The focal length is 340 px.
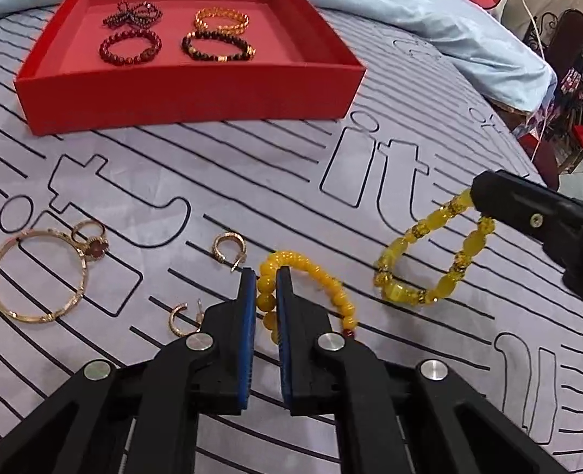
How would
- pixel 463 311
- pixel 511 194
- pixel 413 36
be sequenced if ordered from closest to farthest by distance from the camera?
pixel 511 194
pixel 463 311
pixel 413 36

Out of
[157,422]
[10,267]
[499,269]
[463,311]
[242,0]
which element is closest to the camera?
[157,422]

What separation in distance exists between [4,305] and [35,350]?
31mm

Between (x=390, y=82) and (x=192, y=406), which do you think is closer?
(x=192, y=406)

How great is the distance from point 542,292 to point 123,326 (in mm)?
297

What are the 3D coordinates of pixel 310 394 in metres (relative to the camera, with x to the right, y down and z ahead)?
(0.005, 0.036, 0.071)

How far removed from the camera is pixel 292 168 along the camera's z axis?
213 mm

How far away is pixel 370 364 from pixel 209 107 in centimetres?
18.7

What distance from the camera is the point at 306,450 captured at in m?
0.135

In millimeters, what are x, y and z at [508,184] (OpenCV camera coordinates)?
(89, -18, 114)

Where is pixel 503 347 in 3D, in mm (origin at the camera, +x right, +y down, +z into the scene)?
(143, 79, 185)

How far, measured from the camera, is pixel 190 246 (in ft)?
0.558

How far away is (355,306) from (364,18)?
0.419 meters

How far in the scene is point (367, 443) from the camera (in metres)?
0.053

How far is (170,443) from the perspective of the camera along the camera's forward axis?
0.166 feet

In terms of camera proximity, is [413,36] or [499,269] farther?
[413,36]

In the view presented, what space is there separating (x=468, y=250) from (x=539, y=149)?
3.620 feet

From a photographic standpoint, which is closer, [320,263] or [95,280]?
[95,280]

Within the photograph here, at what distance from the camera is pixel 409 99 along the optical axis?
0.300m

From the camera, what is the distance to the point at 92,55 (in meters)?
0.225

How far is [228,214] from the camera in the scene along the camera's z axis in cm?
18.5

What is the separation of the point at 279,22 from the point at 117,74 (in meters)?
0.241

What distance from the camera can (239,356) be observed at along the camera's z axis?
8.0cm
